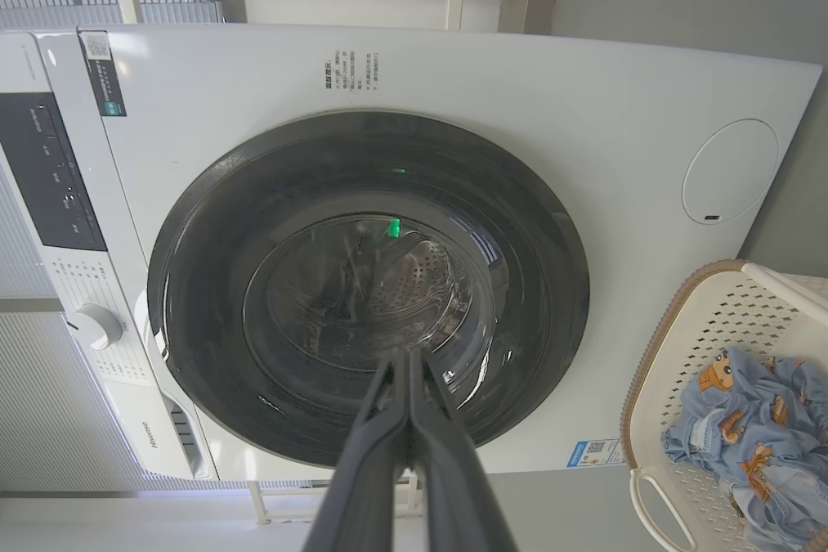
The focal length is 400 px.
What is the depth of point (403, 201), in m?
0.374
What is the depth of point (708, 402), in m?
0.408
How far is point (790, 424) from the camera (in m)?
0.331
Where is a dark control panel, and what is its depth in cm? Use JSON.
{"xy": [46, 171], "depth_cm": 35.5}
